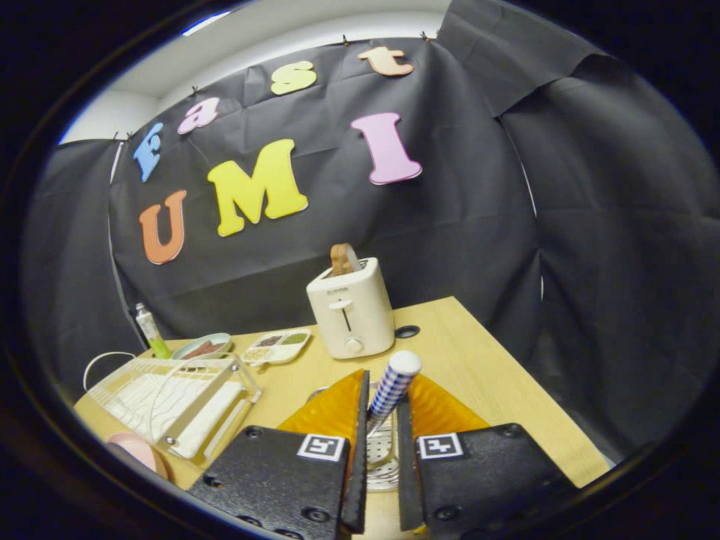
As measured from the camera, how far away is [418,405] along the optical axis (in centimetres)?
9.2

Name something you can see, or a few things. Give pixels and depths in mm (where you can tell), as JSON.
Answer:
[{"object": "white wire dish rack", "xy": [171, 398]}, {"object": "perforated metal basket", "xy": [382, 457]}, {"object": "tube", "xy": [151, 329]}, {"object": "divided tray", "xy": [276, 346], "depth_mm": 528}, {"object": "small bowl", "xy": [201, 346], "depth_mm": 587}, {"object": "pink plate", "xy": [139, 452]}]

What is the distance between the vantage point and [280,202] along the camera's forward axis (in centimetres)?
73.4

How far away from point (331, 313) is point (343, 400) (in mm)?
300

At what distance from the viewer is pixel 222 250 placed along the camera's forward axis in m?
0.76

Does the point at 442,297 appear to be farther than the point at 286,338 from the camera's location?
Yes

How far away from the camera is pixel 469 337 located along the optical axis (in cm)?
38.5

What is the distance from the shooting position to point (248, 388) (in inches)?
14.03

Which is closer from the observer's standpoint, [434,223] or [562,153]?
[562,153]

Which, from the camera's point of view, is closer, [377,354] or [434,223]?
[377,354]

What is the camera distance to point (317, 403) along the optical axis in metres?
0.10

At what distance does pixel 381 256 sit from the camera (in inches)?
29.06

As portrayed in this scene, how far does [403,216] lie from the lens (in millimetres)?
715

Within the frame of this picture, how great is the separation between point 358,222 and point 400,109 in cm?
50.0

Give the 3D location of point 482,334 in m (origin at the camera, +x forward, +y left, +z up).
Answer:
(0.384, -0.220, -0.134)

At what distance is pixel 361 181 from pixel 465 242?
0.39 metres

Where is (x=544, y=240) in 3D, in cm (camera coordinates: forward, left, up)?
(60.4, -58.4, 11.5)

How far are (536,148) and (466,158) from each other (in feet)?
0.81
